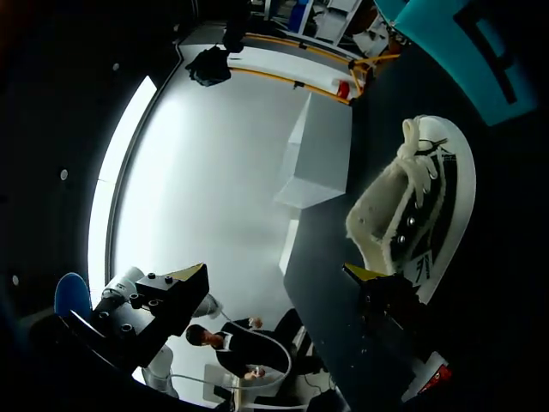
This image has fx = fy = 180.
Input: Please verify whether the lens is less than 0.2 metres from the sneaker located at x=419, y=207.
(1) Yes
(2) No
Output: 1
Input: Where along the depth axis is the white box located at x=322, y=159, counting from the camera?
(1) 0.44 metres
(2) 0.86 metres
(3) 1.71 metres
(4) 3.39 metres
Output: 1
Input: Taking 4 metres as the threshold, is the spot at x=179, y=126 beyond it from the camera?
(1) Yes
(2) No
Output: 2
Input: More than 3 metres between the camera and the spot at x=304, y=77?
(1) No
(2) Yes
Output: 1
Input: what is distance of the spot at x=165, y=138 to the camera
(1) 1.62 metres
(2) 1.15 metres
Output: 1
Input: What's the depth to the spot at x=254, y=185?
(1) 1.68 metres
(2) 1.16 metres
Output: 1
